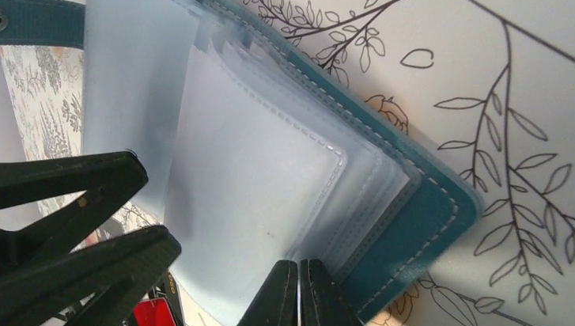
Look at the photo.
- shallower of pixel (366, 217) and pixel (520, 169): pixel (520, 169)
- camera-to-pixel (407, 126) distance: 72 millimetres
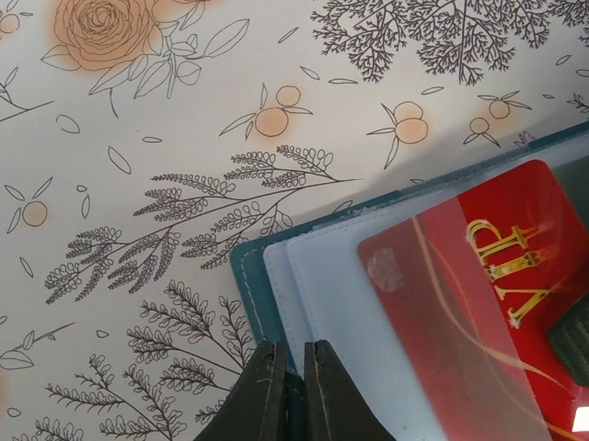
- shallower of pixel (497, 377) and pixel (194, 134): pixel (497, 377)
- camera-to-pixel (217, 197) distance: 135 millimetres
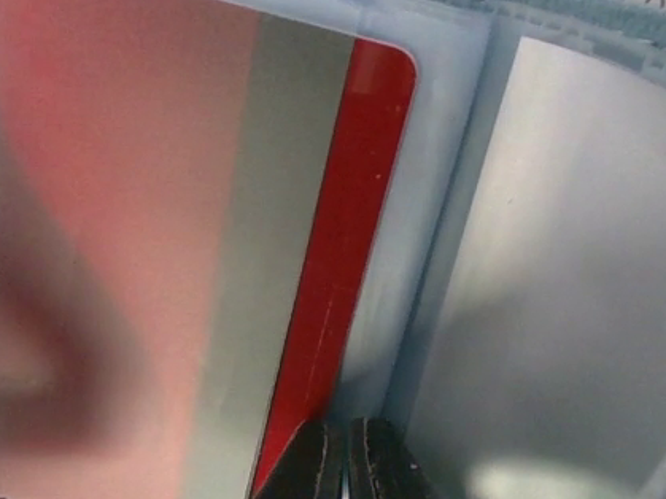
- shallower of pixel (356, 166) and pixel (15, 417): pixel (356, 166)
- camera-to-pixel (649, 102) distance: 64 millimetres
